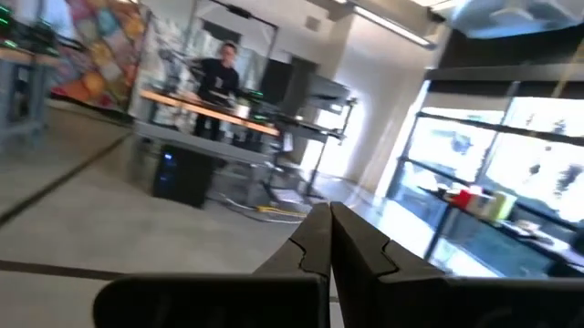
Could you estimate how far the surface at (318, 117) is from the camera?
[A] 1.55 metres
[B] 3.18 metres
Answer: [B] 3.18 metres
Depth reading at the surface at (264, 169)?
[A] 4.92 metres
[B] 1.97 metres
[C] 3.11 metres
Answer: [C] 3.11 metres
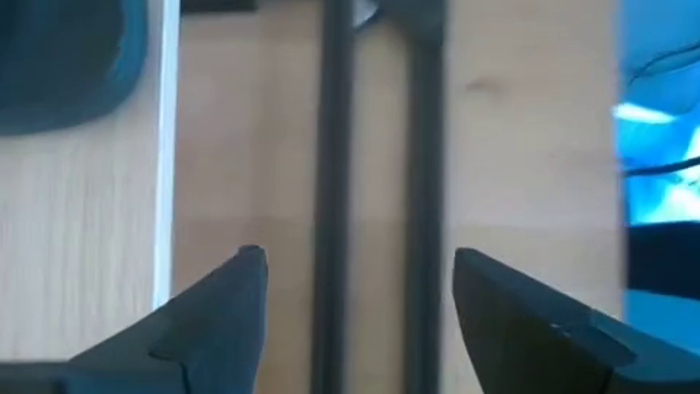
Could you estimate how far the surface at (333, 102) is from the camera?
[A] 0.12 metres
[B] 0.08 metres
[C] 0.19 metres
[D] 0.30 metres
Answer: [D] 0.30 metres
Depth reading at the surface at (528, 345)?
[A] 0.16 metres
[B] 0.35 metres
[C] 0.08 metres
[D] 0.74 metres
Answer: [C] 0.08 metres
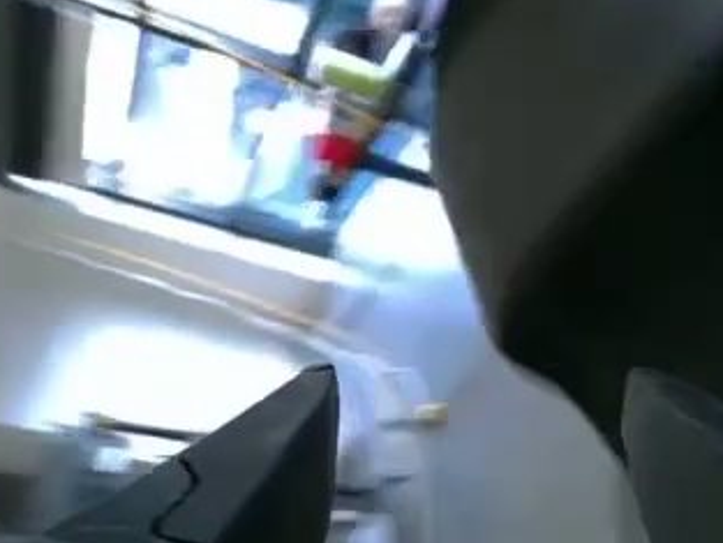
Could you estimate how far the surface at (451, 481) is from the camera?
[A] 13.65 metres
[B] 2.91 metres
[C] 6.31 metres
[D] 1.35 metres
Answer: [B] 2.91 metres
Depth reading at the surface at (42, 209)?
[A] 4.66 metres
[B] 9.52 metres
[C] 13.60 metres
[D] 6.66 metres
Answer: [A] 4.66 metres
